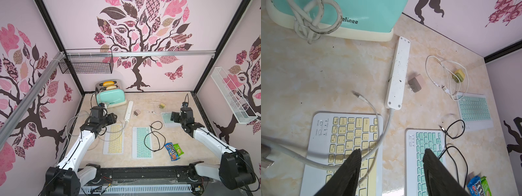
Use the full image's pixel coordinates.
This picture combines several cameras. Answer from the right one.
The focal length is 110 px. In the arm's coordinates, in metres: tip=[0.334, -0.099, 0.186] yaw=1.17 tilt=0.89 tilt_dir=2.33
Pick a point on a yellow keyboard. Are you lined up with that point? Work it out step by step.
Yellow keyboard: pixel (348, 133)
Where the gripper would land, going straight down: (356, 142)
Offset right in the picture ≈ -0.019 m
Offset up in the picture ≈ 0.017 m
Picture right, in the arm's axes = (cos(yaw), sin(yaw)) = (cos(1.17), sin(1.17)) = (0.390, 0.921)
Picture up, in the arm's axes = (-sin(yaw), cos(yaw)) = (-0.921, 0.390)
Move = offset right × picture right + offset up × picture up = -0.019 × (0.390, 0.921) + 0.017 × (-0.921, 0.390) = (-0.023, -0.011) m
Target = tip + move = (0.334, -0.099) + (-0.023, -0.011) = (0.311, -0.110) m
Length of the move = √((-0.023)² + (-0.011)²) = 0.025 m
Lined up (within 0.02 m)? 0.025 ≥ 0.02, so no
